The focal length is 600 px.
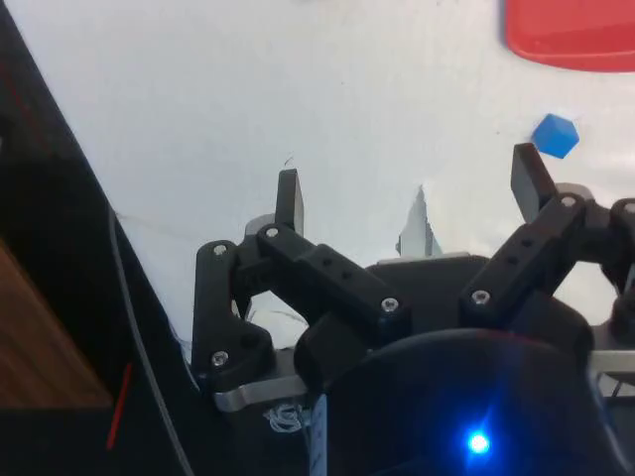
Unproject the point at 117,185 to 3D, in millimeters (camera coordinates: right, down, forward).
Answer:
(-237, -74, 713)

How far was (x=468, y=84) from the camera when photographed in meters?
0.595

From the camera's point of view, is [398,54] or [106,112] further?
[106,112]

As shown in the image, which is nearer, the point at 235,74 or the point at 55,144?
the point at 235,74

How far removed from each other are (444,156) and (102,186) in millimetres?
397

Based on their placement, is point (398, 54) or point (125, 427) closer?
point (398, 54)

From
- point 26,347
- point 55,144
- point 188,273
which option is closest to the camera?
point 188,273

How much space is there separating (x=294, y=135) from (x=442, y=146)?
6.29 inches

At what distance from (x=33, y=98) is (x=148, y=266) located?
2.920ft

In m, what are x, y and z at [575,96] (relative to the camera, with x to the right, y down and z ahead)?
(0.253, -0.150, 0.601)

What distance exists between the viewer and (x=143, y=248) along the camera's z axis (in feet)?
2.605

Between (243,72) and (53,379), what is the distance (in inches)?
30.91

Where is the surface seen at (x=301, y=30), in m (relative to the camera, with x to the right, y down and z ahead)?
(-0.017, -0.201, 0.558)

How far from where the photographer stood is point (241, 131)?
2.124 feet

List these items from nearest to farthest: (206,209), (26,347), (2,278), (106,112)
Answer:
1. (106,112)
2. (206,209)
3. (2,278)
4. (26,347)

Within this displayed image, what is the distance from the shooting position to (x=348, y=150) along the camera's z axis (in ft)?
2.166

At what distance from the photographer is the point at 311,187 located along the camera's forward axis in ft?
2.307

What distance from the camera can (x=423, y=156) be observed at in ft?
2.177

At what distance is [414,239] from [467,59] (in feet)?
0.816

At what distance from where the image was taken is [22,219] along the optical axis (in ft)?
5.165

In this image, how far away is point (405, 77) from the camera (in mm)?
592

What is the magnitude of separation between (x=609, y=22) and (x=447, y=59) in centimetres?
14.0

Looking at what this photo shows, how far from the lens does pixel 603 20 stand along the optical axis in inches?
20.91
